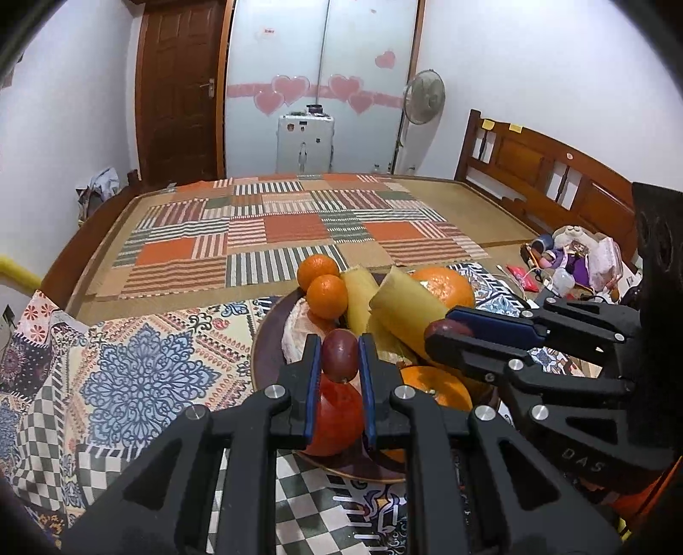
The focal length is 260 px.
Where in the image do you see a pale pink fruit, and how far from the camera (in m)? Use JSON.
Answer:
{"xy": [299, 329], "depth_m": 0.184}

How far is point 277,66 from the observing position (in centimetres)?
140.8

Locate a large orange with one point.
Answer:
(435, 389)

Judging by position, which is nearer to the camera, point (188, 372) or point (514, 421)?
point (514, 421)

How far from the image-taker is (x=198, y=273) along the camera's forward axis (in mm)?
552

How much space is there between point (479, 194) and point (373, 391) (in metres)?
1.621

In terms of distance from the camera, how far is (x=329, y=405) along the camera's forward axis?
0.379ft

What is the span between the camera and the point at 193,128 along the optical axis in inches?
73.68

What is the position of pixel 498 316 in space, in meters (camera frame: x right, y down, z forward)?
(0.085, 0.022, 0.123)

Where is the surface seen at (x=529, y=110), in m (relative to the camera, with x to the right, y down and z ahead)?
(1.015, -0.894, 0.933)

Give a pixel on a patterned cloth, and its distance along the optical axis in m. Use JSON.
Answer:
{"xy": [141, 367], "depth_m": 0.168}

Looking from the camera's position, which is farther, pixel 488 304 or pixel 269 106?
pixel 269 106

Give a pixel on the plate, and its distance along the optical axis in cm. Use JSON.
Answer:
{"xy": [261, 342], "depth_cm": 18.3}

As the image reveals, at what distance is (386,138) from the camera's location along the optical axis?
2018mm

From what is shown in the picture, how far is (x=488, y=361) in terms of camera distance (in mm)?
100

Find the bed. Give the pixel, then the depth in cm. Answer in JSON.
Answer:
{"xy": [278, 231], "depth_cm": 73.8}

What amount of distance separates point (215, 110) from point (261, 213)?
1.280m

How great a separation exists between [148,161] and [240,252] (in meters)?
2.299

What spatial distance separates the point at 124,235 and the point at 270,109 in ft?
4.806

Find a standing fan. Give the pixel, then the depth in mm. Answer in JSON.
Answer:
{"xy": [422, 92], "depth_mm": 1363}

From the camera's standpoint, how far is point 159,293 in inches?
19.00

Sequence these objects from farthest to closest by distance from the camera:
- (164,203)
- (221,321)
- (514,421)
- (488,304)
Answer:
1. (164,203)
2. (488,304)
3. (221,321)
4. (514,421)

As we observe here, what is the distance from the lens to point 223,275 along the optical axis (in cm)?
56.1
